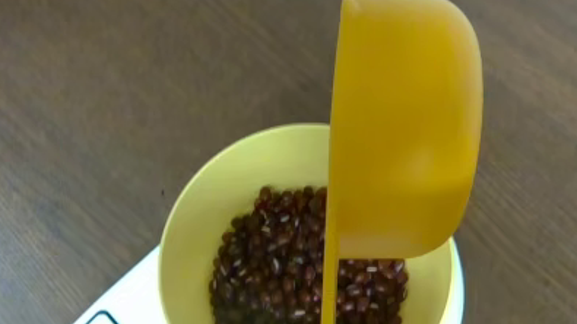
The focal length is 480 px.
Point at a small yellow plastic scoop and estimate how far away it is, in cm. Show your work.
Position in the image: (406, 105)
Edges: (329, 169), (472, 176)
Size in the image = √((472 - 329)² + (176 - 169)²) = 143 px
Real size ≈ 3.1 cm
Distance from the camera = focal length × real size / size in the image = 480 × 3.1 / 143 = 10.4 cm
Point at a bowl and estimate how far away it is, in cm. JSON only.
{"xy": [276, 159], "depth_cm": 22.5}
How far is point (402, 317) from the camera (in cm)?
22.0
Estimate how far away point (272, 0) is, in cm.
35.4
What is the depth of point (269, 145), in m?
0.216
